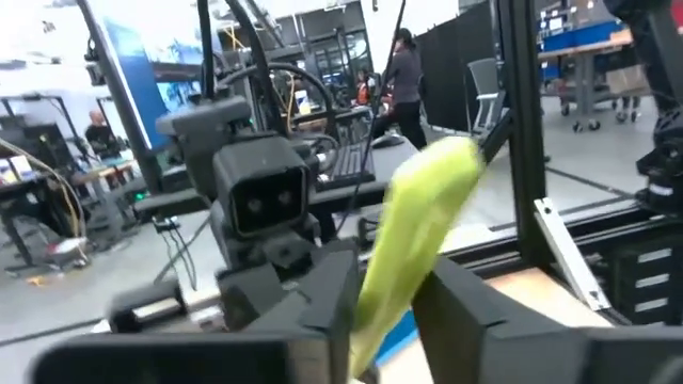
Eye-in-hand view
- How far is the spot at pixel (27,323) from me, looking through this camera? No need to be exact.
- 8 feet.
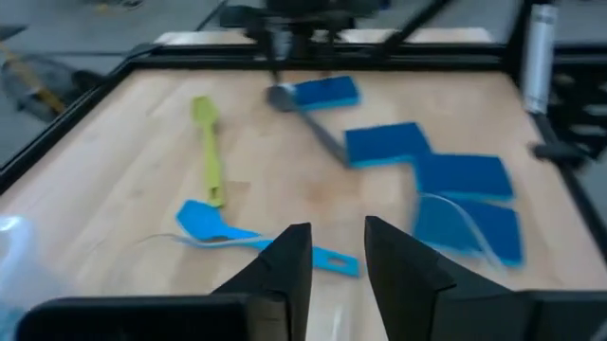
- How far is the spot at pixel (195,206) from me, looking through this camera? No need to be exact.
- 1 foot.
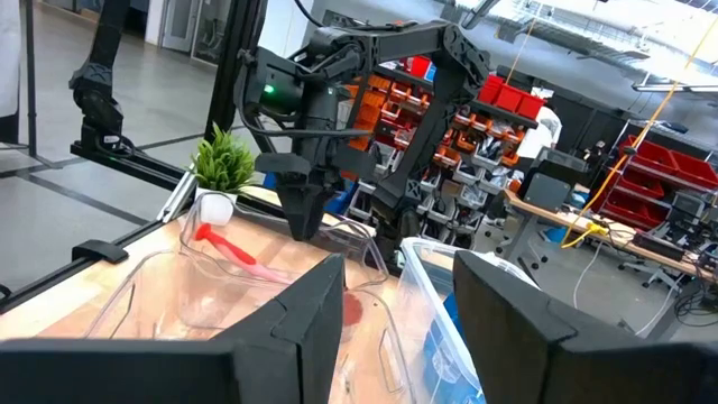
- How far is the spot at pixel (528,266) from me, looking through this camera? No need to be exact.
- 10 feet.
